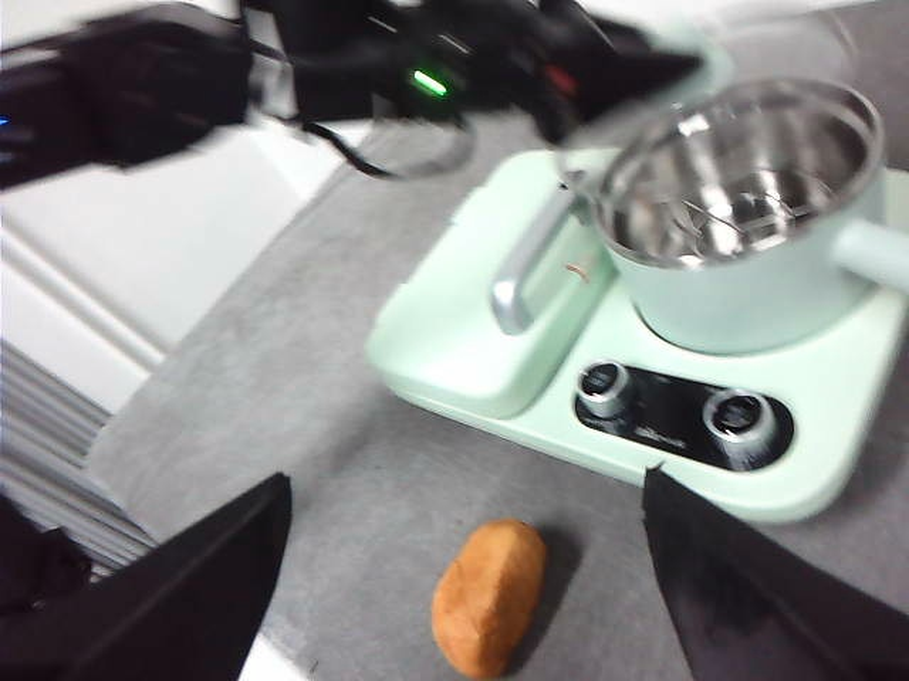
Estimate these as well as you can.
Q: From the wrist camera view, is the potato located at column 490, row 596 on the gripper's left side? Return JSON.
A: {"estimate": false}
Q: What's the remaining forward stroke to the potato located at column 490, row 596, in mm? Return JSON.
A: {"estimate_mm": 190}
